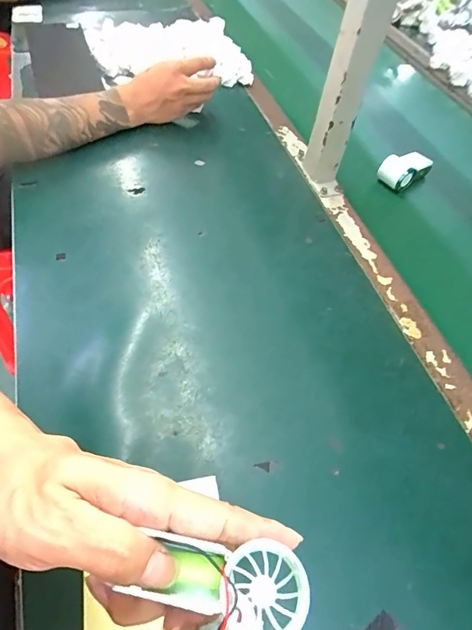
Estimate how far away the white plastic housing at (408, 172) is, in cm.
59.2
